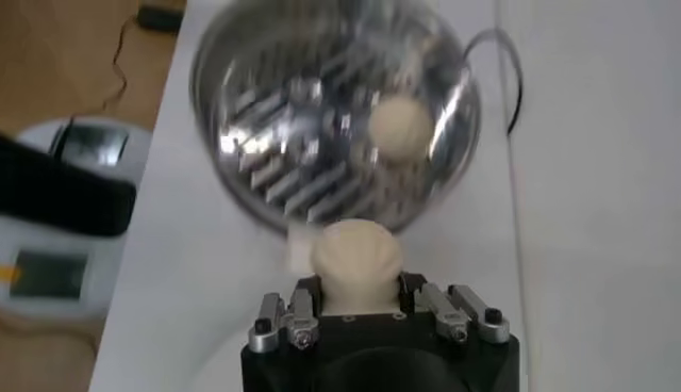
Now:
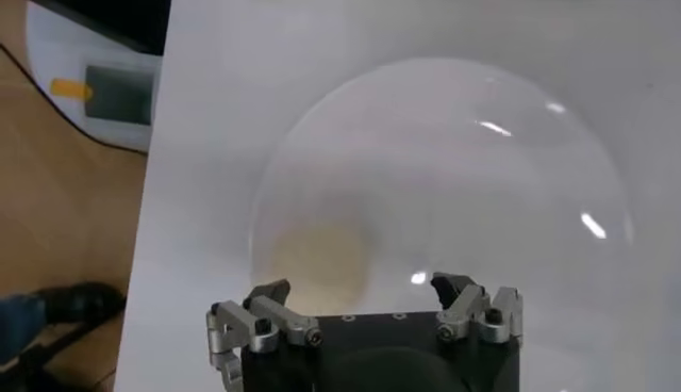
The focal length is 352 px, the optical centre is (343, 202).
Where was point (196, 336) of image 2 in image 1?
out of view
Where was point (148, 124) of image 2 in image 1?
[75, 295]
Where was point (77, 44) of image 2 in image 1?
[13, 231]
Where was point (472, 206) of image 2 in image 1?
out of view
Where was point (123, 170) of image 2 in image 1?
[40, 336]
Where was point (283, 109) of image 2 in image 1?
[189, 343]
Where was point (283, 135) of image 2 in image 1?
[189, 363]
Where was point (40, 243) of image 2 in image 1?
out of view
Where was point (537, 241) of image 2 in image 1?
out of view
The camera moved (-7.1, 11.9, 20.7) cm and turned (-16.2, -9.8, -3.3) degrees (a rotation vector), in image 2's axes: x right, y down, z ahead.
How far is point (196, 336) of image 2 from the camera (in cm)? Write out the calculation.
In image 1: out of view, so can't triangulate
Estimated depth ≈ 30.7 cm
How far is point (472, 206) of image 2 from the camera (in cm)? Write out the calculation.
In image 1: out of view, so can't triangulate
Estimated depth ≈ 30.9 cm
